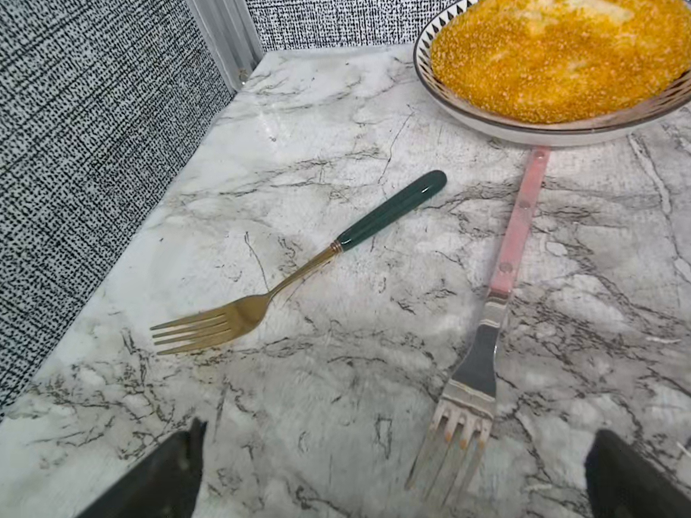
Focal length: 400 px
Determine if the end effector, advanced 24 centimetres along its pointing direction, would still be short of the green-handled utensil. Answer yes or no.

No

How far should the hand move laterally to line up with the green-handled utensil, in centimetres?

9.2 to the left

